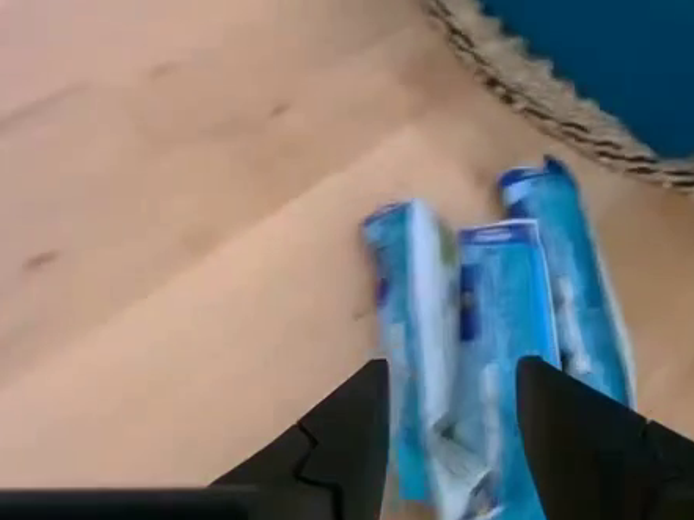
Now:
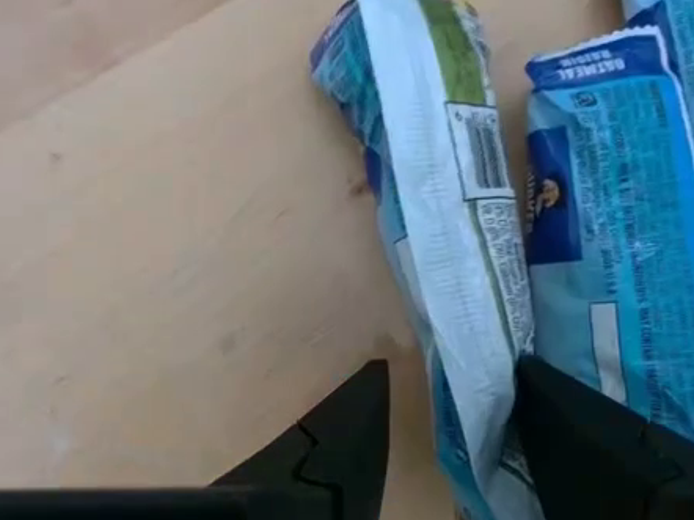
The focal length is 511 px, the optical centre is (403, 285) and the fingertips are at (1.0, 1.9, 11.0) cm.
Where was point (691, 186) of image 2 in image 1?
[545, 302]
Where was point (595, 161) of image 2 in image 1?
[493, 285]
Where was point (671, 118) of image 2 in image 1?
[537, 266]
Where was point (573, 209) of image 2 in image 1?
[479, 310]
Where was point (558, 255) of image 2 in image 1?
[470, 336]
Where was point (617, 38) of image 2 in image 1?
[508, 223]
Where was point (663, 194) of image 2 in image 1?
[529, 305]
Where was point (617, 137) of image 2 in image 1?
[506, 274]
